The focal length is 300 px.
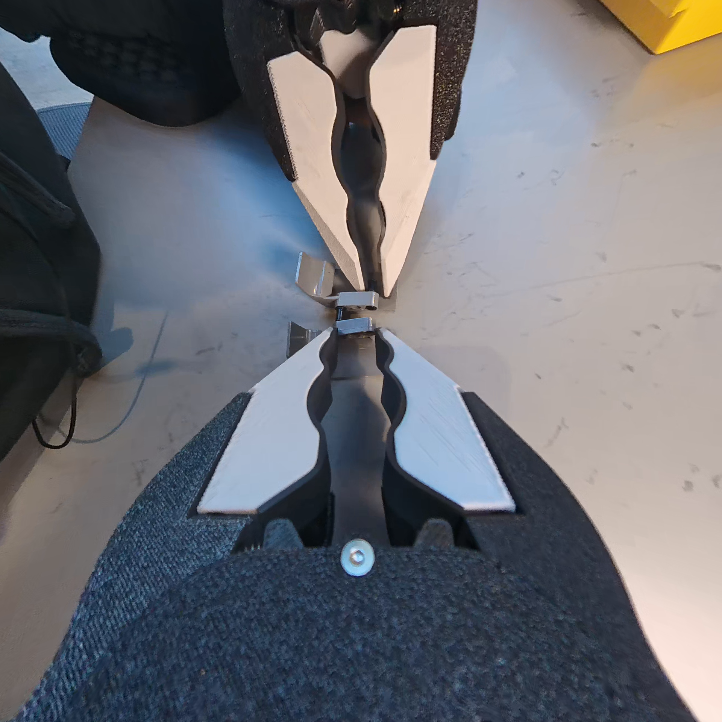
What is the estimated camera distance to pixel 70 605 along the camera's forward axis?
0.139m

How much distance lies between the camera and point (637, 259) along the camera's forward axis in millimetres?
165

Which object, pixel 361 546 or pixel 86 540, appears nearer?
pixel 361 546

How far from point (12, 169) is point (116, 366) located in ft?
0.349

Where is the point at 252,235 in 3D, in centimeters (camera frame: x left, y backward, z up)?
(6.9, -19.2, 8.0)

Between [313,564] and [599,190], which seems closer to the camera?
[313,564]

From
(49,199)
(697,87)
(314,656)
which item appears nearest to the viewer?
(314,656)

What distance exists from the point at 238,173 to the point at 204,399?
15.6cm

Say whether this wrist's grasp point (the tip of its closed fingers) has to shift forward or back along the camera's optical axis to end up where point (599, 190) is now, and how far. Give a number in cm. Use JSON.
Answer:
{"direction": "forward", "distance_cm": 2.7}

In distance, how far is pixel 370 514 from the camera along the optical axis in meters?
0.140

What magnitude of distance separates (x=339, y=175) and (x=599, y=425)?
0.168 meters

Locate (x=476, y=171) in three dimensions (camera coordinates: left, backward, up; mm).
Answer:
(-73, -191, 120)

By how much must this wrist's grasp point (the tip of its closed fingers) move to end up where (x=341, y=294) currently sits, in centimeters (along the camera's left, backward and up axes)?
(1.0, -0.6, 2.1)

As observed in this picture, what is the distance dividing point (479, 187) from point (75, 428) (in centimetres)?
27.1

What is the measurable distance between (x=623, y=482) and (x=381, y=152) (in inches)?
9.04

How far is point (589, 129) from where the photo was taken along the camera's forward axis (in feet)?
0.633

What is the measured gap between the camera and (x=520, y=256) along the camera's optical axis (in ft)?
0.563

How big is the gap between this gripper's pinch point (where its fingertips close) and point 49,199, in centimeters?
18.7

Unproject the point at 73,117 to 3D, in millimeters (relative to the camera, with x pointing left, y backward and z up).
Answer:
(231, -243, 196)

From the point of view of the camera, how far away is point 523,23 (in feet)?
0.745

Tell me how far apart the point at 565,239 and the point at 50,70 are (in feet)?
1.537

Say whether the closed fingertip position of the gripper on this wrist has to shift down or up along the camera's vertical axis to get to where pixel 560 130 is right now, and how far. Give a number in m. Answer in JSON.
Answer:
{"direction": "up", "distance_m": 0.134}

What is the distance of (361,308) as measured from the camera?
0.161 metres

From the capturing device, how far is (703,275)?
159 mm

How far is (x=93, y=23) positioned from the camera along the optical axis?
0.213 metres

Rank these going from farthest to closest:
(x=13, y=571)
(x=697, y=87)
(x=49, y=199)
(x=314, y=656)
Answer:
(x=697, y=87) > (x=49, y=199) > (x=13, y=571) > (x=314, y=656)
